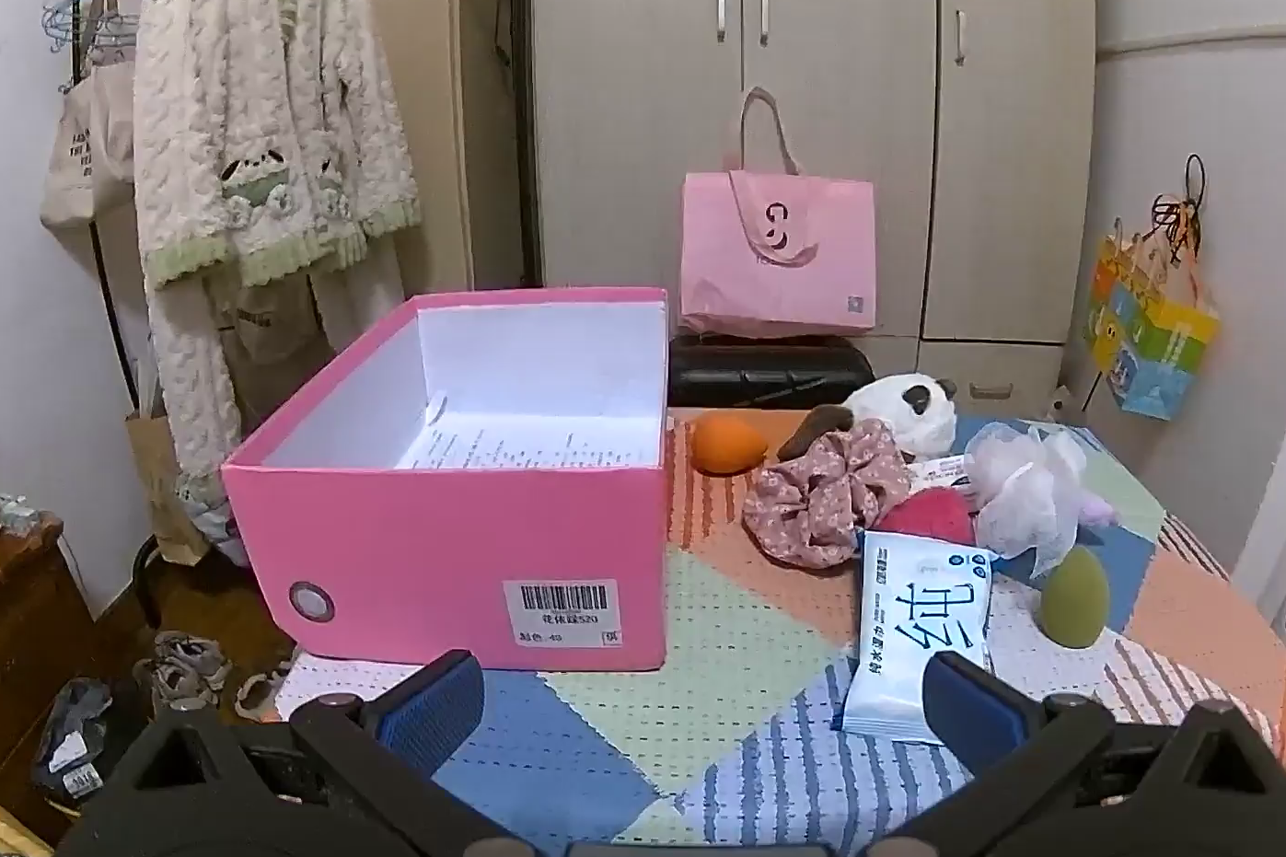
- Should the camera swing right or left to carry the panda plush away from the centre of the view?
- left
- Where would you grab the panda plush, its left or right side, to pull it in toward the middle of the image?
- left
